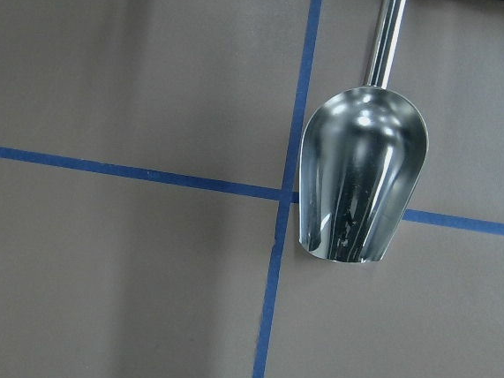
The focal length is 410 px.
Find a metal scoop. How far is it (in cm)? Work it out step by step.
Location: (364, 147)
Opposite edges: (329, 100), (426, 133)
Apparent size = sqrt((426 - 329)^2 + (133 - 100)^2) = 102 px
True size: about 7.8 cm
Distance from the camera = focal length * true size / apparent size = 410 * 7.8 / 102 = 31.4 cm
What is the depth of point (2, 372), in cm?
37.0
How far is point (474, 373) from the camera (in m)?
0.346
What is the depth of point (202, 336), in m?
0.362
